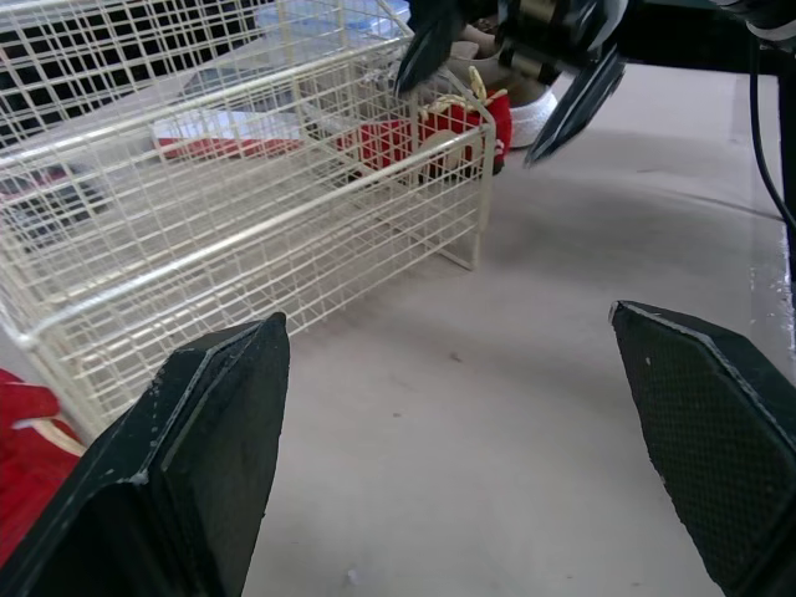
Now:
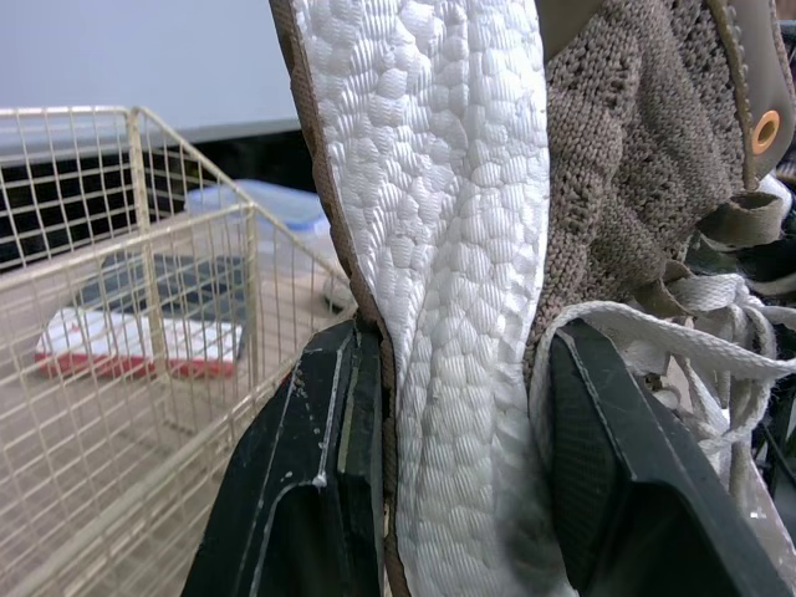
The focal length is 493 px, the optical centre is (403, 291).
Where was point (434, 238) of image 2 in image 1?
out of view
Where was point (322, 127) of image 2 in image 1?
out of view
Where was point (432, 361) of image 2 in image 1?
out of view
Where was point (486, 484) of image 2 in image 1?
out of view
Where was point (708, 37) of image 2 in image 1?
out of view
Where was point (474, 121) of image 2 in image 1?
out of view
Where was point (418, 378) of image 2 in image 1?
out of view
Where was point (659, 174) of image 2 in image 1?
out of view
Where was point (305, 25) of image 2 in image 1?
out of view
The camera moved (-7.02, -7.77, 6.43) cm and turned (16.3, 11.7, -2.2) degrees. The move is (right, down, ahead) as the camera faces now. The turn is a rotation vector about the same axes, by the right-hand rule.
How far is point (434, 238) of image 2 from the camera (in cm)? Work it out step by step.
Same point in image 1: out of view, so can't triangulate
Depth by eye: about 8.4 cm
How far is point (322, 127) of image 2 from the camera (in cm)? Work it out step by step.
Same point in image 1: out of view, so can't triangulate
Depth by eye: about 8.6 cm
